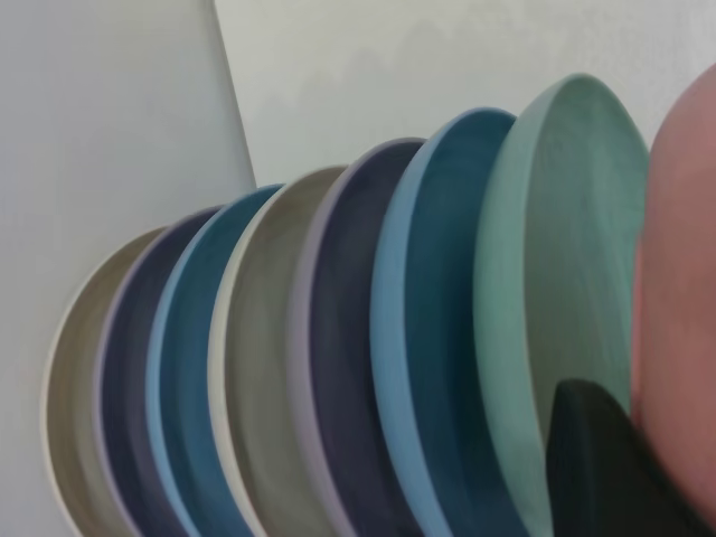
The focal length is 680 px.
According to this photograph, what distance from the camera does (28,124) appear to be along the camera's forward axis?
1.208ft

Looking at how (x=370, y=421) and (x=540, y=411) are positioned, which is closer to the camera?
(x=540, y=411)

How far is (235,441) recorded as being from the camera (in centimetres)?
24.3

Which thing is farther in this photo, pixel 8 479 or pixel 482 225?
pixel 8 479

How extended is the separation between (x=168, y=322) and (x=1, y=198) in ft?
0.484

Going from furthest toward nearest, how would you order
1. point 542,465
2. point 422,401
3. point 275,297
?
point 275,297 → point 422,401 → point 542,465

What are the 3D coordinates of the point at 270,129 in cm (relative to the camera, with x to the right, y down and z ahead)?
(-6.4, -9.8, 45.7)

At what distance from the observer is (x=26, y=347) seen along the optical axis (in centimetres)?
35.4

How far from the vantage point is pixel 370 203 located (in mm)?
277

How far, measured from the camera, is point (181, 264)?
11.25 inches

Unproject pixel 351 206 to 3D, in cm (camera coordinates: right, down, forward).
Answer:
(-0.5, -2.8, 26.7)

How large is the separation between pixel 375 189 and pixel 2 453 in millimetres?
229

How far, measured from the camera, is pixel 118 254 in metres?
0.343

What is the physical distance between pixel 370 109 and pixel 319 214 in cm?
18.1

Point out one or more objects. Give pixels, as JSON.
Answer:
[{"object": "mint-green plate", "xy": [558, 281]}]

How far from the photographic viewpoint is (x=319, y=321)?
23.5 cm

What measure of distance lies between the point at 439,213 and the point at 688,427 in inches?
6.27

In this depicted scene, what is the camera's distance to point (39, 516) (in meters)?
0.350
